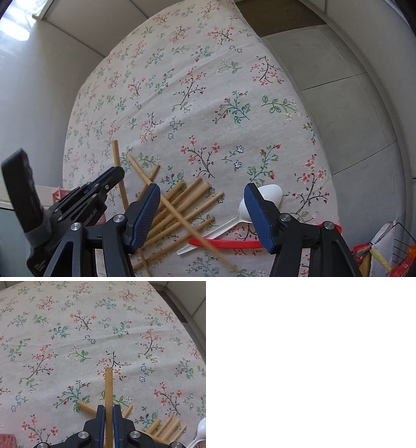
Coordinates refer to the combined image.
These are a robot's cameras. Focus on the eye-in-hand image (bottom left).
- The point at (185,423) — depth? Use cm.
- Approx. 17.4 centimeters.
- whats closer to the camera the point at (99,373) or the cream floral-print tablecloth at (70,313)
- The point at (99,373).
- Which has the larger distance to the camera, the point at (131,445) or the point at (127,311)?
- The point at (127,311).
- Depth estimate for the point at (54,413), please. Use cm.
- Approx. 16.6 centimeters.
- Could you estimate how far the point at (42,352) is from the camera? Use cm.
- Approx. 21.1 centimeters.
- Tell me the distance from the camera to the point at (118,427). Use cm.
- Approx. 8.4 centimeters.
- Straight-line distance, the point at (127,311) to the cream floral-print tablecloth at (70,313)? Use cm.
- Approx. 12.5 centimeters.
